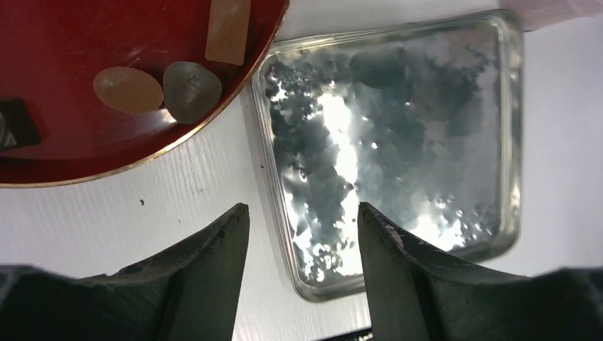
Horizontally in the image, the red plate located at x=67, y=38 is, relative to the silver tin located at x=388, y=103, to the left.
Toward the silver tin located at x=388, y=103, the red plate located at x=67, y=38 must move in the image in this vertical direction: down.
